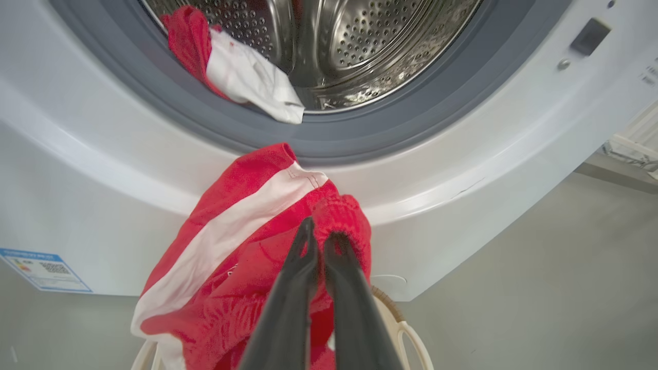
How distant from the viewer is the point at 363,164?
0.219 m

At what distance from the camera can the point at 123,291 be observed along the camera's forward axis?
0.316 meters

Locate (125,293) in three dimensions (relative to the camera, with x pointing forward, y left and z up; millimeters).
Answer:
(320, 269, -130)

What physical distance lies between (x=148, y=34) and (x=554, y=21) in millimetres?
273

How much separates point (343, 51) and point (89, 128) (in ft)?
1.385

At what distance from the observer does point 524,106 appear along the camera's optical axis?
199 millimetres

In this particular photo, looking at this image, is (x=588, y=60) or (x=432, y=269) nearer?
(x=588, y=60)

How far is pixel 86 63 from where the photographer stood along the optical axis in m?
0.142

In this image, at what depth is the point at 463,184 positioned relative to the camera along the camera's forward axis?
0.766ft

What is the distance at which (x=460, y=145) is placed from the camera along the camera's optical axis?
0.221 meters

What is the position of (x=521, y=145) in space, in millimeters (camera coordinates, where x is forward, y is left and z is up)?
(214, -167, 43)

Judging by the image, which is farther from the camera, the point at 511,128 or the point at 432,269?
the point at 432,269

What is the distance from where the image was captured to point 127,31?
0.473 ft

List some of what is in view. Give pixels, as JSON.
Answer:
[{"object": "garment", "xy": [231, 256]}]

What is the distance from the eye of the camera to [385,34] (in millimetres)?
462

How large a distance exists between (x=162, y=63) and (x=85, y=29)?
42 mm

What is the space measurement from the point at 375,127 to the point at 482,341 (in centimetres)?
56.1
